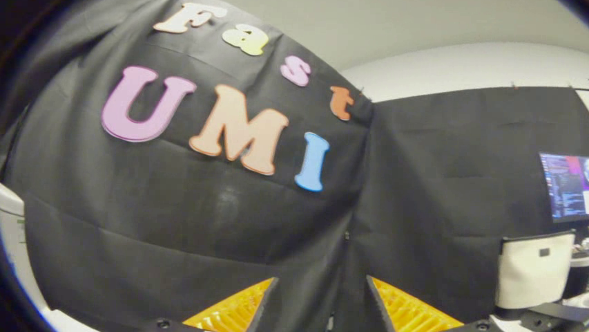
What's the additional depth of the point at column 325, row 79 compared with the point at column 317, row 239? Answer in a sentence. It's 251 millimetres deeper.
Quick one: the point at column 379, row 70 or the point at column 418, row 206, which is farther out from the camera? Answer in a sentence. The point at column 379, row 70 is further.
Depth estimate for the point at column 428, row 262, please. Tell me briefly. 762 millimetres from the camera.
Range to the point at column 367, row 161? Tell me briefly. Approximately 1226 millimetres.
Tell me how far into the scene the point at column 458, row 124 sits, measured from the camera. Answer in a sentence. It's about 948 millimetres away.
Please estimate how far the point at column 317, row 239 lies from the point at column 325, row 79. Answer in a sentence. It comes to 941 millimetres.
